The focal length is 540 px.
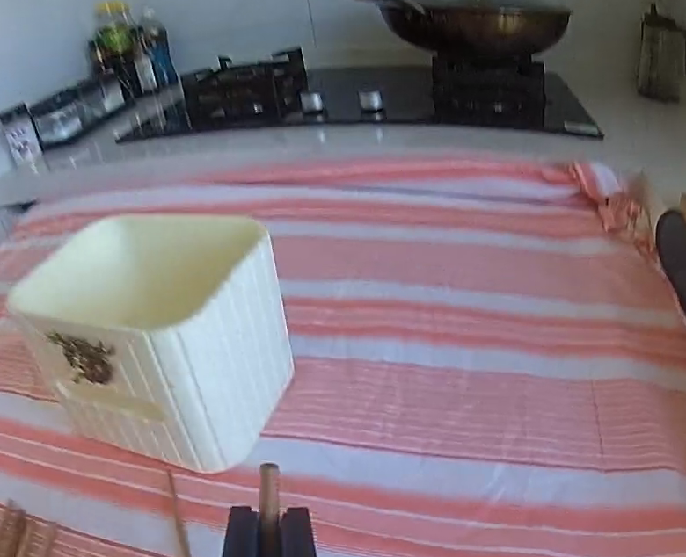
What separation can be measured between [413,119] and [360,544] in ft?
1.953

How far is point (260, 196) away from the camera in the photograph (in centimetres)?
65.6

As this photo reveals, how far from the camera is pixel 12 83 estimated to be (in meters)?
0.852

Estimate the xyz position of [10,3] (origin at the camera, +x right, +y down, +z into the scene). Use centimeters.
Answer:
(-60.9, -58.2, 81.7)

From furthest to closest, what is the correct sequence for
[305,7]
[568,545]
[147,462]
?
[305,7] > [147,462] > [568,545]

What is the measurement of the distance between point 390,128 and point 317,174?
0.140 meters

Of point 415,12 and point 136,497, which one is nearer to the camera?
point 136,497

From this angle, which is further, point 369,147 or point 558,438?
point 369,147

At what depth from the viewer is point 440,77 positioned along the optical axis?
82.0 cm

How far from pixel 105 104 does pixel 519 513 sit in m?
1.048

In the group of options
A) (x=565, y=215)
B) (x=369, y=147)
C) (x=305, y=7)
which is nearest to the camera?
(x=565, y=215)

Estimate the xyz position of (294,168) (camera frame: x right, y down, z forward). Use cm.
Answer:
(-5.8, -13.9, 66.5)

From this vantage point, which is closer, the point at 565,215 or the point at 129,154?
the point at 565,215

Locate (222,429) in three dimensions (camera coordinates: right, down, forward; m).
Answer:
(-0.073, 0.092, 0.317)

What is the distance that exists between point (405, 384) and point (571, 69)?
0.966 meters

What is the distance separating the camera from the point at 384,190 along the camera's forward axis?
2.101 ft

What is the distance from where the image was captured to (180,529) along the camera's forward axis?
28.9cm

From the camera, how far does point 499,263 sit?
1.684ft

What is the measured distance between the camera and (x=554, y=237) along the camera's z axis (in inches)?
21.64

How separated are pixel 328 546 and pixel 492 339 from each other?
21.4 cm

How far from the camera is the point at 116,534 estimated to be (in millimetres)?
288

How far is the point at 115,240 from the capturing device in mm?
396

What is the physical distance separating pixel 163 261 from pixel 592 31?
3.400ft
